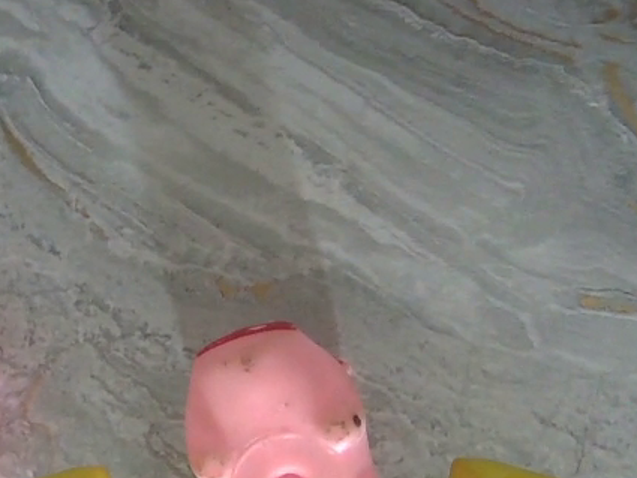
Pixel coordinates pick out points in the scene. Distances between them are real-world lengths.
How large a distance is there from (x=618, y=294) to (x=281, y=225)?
0.070 m

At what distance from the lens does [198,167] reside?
0.129 m

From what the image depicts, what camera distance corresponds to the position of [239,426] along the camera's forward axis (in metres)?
0.098

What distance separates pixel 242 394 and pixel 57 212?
0.064m

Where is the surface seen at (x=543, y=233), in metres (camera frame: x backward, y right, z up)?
(-0.125, 0.046, 0.001)

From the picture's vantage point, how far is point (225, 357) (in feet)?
0.339

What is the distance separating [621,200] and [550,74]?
0.030 meters

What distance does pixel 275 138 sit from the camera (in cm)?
12.9

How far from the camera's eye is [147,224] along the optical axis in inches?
5.02

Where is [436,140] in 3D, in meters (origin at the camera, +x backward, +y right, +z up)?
(-0.128, 0.025, 0.021)

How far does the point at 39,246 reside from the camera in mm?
127

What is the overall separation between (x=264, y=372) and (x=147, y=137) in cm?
6.2

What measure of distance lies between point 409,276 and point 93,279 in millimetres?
69

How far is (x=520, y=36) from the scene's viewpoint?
131mm

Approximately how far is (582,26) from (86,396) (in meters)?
0.133

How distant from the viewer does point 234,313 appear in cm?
12.4

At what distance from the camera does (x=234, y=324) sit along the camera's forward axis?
124 millimetres

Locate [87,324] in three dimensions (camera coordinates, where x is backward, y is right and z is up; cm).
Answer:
(-12.5, -5.1, -1.9)
